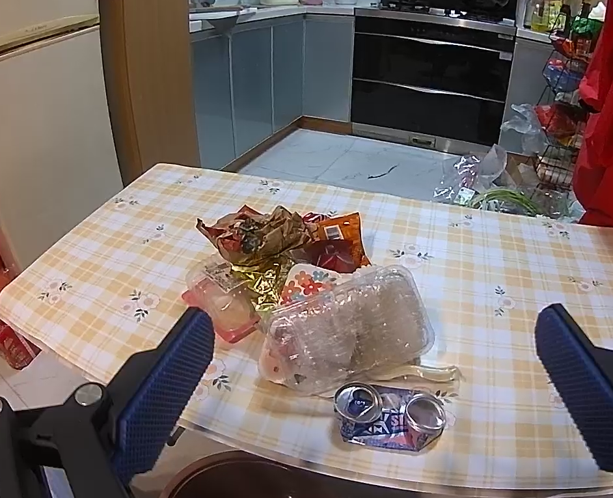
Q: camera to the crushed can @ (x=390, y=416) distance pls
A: roughly 16.8in
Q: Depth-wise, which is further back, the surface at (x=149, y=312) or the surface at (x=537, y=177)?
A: the surface at (x=537, y=177)
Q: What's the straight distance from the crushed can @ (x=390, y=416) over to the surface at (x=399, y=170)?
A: roughly 69.6in
